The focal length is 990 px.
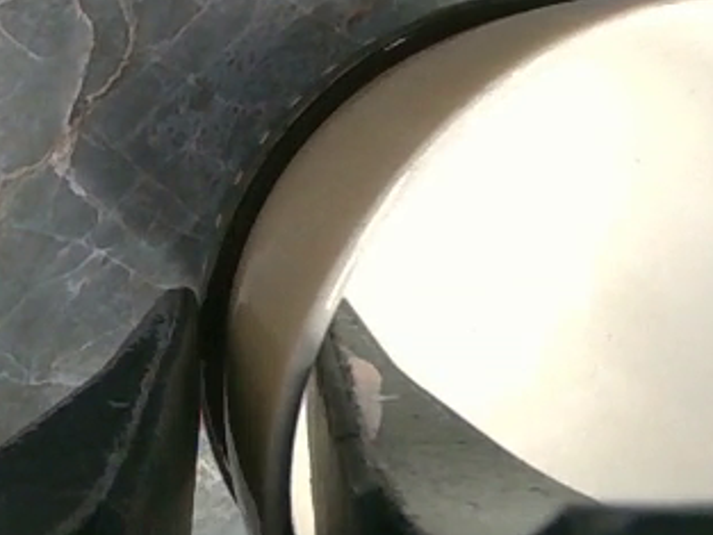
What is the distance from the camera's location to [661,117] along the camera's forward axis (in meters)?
0.160

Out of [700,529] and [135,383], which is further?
[135,383]

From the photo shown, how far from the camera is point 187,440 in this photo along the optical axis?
0.445 feet

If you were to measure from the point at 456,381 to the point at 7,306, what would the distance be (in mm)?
93

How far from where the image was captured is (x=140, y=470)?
8.8cm

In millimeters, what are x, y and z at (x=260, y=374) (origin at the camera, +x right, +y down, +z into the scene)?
(-12, 13, 122)

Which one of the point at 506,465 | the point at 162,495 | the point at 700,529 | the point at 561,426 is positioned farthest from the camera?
the point at 561,426

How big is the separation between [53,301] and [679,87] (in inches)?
5.04

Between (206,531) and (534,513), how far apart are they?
0.165m

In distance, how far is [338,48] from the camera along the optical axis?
0.672 ft

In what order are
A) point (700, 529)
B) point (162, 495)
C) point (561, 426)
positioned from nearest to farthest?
point (700, 529)
point (162, 495)
point (561, 426)

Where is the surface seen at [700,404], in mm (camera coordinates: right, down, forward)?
(60, 24, 181)

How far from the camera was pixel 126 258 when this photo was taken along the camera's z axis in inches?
8.05

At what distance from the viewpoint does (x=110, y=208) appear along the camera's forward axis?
201mm

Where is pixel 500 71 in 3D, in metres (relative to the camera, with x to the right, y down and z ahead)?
(0.017, -0.023, 0.117)

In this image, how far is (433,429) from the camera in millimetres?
95

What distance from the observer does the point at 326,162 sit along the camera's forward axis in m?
0.129

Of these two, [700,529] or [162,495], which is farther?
[162,495]

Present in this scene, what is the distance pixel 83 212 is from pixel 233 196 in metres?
0.032

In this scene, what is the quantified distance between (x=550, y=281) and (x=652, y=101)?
4.0 centimetres

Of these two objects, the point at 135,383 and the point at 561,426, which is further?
the point at 561,426

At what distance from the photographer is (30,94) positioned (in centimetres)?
19.0

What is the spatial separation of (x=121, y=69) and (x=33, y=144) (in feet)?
0.077
